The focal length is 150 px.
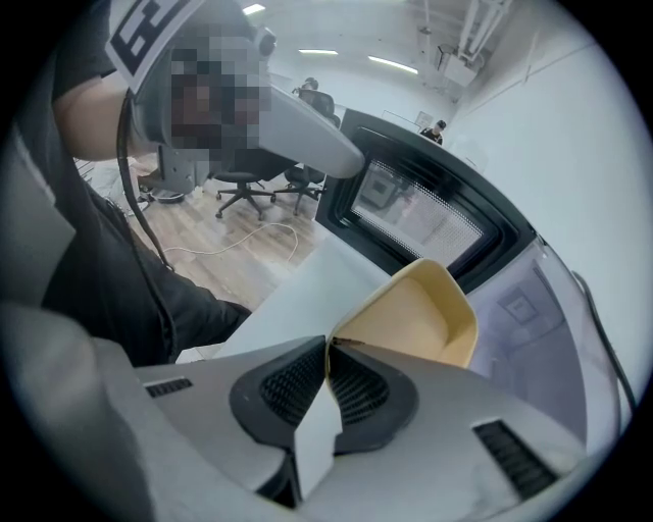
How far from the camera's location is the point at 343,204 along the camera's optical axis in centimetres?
31.8

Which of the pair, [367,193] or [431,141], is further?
[367,193]

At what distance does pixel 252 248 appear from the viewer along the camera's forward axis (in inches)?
49.89

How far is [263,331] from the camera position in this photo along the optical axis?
200mm

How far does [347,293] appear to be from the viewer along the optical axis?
279 mm

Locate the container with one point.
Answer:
(418, 317)

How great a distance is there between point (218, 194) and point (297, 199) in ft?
3.185

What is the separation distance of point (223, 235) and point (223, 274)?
1.428ft

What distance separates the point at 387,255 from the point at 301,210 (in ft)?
4.997

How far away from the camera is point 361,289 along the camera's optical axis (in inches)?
11.49

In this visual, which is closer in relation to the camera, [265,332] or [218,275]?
[265,332]

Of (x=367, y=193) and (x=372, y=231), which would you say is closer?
(x=367, y=193)

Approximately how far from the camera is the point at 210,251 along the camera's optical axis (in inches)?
45.59

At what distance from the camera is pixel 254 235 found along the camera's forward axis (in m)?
1.350

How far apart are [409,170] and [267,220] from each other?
1496mm

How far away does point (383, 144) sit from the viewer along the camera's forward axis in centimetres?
20.0

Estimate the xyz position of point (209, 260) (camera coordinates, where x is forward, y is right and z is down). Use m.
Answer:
(1.107, -0.976, 0.025)

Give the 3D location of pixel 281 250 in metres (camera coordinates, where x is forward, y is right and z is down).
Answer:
(1.317, -0.395, -0.064)
